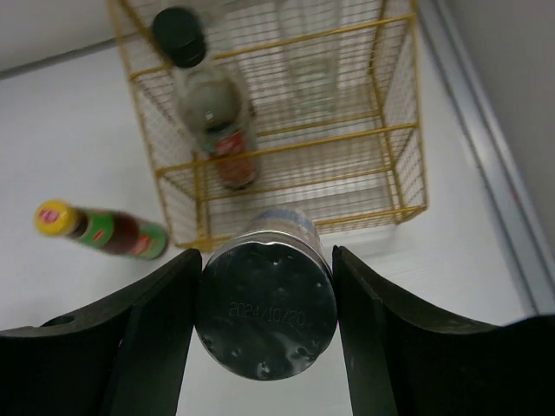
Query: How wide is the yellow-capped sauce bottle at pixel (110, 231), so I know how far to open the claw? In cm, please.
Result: about 4.0 cm
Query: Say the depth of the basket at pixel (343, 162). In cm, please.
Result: about 46.4 cm
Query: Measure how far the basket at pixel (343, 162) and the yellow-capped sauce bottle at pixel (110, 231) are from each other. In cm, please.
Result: about 29.7 cm
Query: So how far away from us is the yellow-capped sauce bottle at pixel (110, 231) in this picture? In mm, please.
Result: about 352 mm
